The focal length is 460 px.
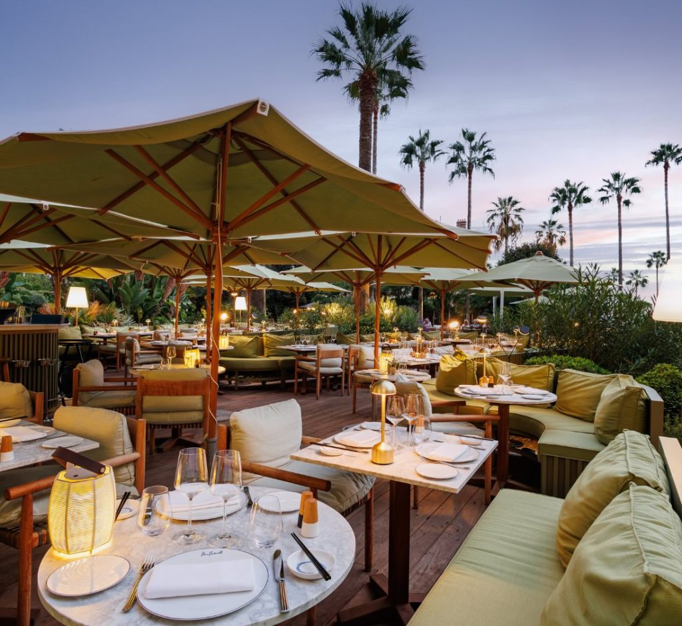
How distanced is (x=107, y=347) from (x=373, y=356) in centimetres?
766

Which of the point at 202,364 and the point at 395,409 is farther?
the point at 202,364

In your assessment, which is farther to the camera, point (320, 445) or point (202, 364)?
point (202, 364)

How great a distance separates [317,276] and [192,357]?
520cm

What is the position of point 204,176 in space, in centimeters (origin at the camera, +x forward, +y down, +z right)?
(403, -119, -119)

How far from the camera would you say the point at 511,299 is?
27891 millimetres

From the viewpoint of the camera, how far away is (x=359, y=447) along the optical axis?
2734mm

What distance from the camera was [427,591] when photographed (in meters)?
2.69

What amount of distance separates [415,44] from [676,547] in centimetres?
1640

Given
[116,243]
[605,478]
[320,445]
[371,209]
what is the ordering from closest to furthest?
[605,478], [320,445], [371,209], [116,243]

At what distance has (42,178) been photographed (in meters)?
3.41

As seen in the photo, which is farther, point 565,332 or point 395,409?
point 565,332

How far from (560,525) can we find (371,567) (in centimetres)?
134

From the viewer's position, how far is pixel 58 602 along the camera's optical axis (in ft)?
4.03

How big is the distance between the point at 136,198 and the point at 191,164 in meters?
0.76

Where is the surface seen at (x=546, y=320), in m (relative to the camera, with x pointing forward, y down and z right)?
(7.36, 0.12, 3.27)

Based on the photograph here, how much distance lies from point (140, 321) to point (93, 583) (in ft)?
58.4

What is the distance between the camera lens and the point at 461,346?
401 inches

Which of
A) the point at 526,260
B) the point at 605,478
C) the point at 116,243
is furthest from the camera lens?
the point at 526,260

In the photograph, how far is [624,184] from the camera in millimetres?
38500

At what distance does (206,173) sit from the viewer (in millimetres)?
3973

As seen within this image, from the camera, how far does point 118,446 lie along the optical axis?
2.71 m

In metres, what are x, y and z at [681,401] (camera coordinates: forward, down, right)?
(4.69, 0.90, 3.45)
